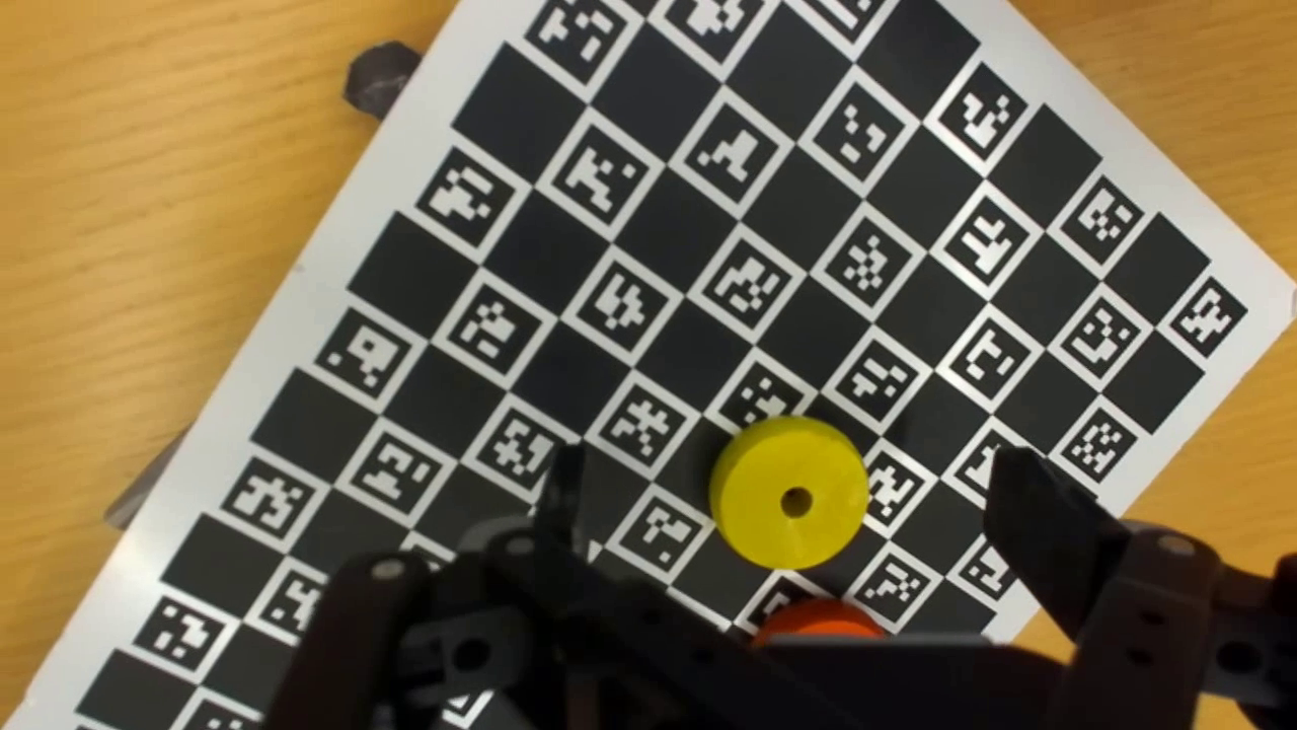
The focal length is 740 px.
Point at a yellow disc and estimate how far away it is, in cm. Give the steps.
Location: (790, 483)
Edge pixels: (709, 493), (867, 493)
Size in pixels = 867 - 709 = 158 px
Real size ≈ 3.7 cm
Depth = focal length * real size / size in pixels = 740 * 3.7 / 158 = 17.3 cm
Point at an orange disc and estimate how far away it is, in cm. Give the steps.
Location: (822, 616)
Edge pixels: (764, 624), (870, 616)
Size in pixels = sqrt((870 - 764)^2 + (624 - 616)^2) = 106 px
Real size ≈ 2.7 cm
Depth = focal length * real size / size in pixels = 740 * 2.7 / 106 = 18.8 cm
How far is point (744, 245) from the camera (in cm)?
16.3
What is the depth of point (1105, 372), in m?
0.182
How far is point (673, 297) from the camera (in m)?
0.164
